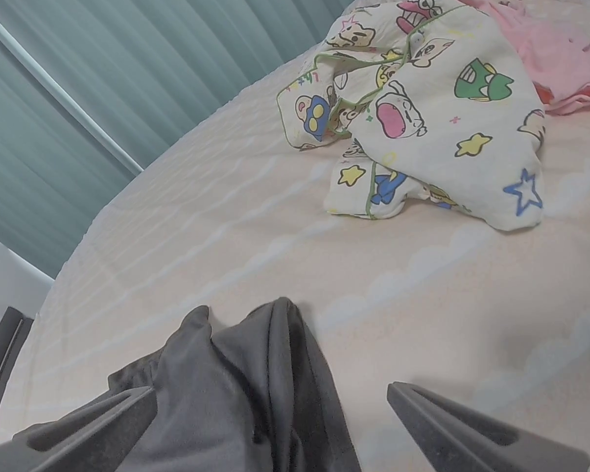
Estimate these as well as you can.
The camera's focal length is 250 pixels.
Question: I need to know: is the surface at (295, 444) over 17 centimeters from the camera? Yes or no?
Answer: no

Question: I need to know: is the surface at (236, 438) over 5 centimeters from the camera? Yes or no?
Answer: yes

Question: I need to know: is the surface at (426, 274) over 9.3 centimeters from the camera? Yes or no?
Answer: yes

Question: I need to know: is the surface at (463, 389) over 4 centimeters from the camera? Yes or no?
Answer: yes

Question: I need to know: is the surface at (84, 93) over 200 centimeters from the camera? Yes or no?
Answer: no

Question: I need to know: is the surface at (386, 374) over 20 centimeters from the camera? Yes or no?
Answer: no

